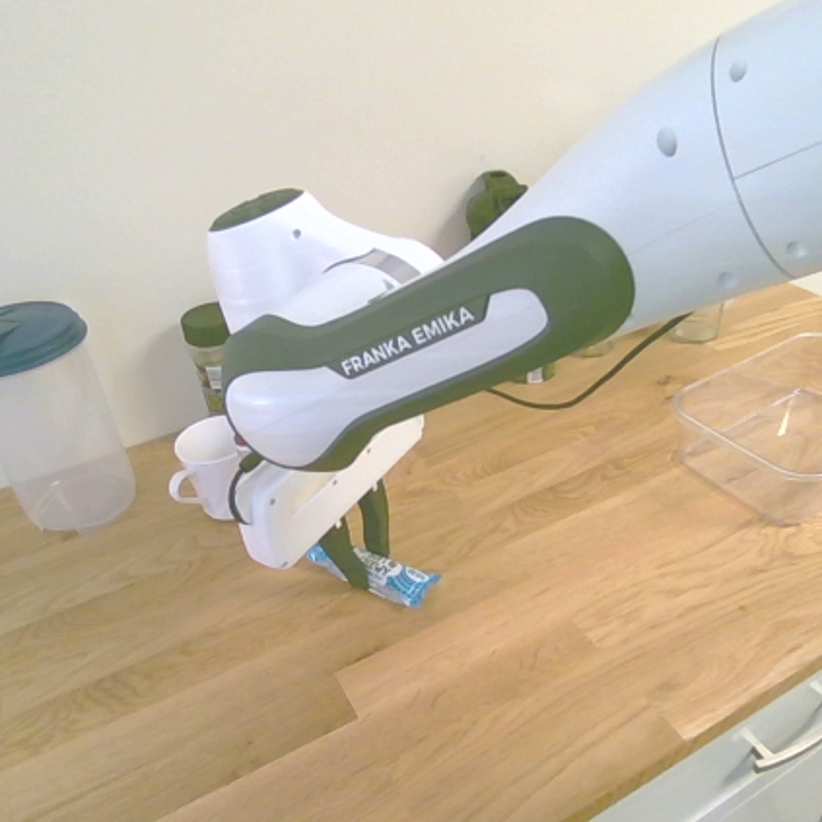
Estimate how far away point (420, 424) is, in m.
0.69
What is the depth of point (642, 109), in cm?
31.9
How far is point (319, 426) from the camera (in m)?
0.41
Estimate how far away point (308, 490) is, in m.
0.59
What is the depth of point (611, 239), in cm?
31.4
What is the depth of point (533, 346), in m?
0.34
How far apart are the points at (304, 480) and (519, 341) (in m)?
0.28
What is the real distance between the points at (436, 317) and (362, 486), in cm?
30.9
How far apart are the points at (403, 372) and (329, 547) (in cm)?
30.6
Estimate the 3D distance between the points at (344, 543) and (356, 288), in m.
0.27
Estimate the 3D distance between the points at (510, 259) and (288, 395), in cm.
14.6
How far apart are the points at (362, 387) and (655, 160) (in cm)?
17.3
